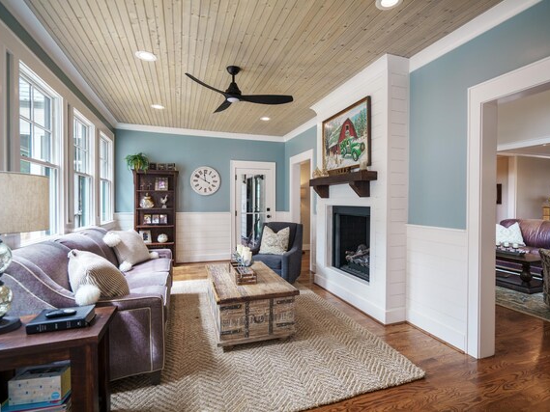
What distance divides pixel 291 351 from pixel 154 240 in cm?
408

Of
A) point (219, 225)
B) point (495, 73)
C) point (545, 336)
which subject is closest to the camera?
point (495, 73)

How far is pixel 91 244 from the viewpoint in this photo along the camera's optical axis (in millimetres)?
2760

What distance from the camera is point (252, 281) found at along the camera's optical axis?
2671 mm

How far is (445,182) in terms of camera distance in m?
2.50

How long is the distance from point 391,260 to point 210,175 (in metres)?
4.12

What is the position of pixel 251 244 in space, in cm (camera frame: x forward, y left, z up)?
(548, 44, -74)

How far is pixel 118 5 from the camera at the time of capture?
2.12m

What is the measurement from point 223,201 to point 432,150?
426cm

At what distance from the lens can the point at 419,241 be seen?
276 centimetres

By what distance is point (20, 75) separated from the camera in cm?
237

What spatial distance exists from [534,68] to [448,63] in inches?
29.3

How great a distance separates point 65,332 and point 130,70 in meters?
2.84

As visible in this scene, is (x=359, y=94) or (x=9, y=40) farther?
(x=359, y=94)

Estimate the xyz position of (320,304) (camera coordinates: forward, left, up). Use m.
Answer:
(3.40, -0.55, -1.18)

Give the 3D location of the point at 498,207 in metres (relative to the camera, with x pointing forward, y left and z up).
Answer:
(7.38, -5.94, -0.05)

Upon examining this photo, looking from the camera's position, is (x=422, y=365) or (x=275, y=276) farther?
(x=275, y=276)

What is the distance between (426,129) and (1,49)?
3394 millimetres

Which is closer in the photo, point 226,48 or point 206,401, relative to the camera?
point 206,401

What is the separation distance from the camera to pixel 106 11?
2.19 meters

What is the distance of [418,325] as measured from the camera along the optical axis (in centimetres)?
277

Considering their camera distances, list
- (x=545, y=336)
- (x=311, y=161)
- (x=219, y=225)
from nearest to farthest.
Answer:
(x=545, y=336) < (x=311, y=161) < (x=219, y=225)

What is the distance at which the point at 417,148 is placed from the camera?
9.20 ft
